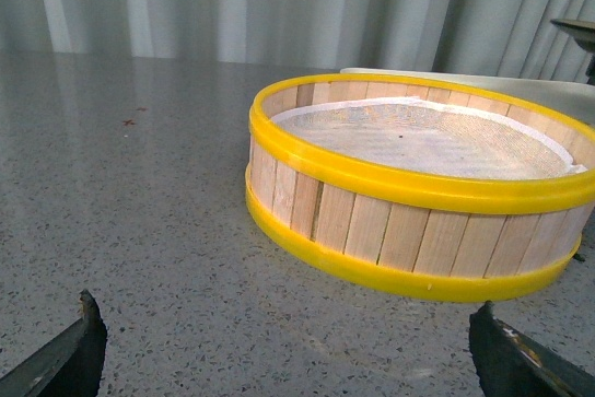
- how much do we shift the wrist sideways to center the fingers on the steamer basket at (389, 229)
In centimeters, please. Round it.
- Right by 6 centimeters
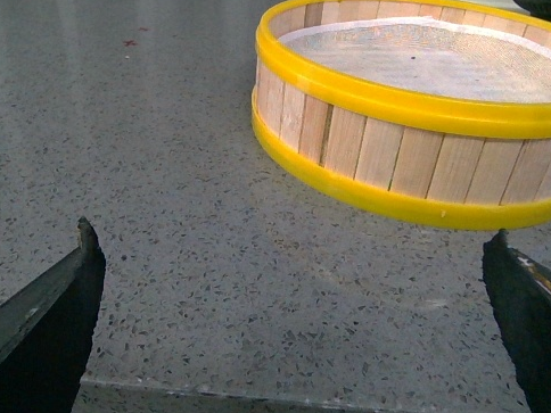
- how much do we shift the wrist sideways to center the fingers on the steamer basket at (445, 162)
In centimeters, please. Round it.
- Right by 8 centimeters
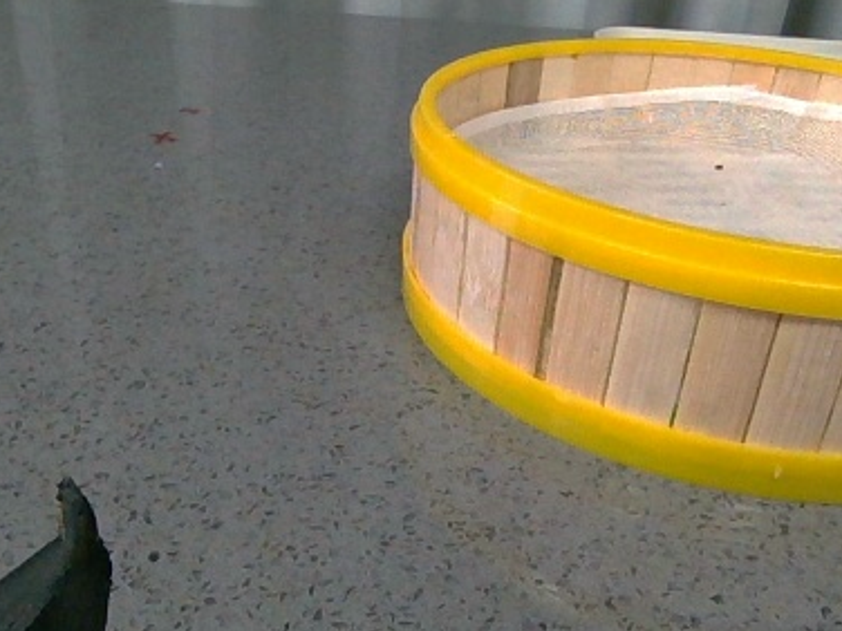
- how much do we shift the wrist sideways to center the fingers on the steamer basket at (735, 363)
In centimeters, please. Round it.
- Right by 7 centimeters
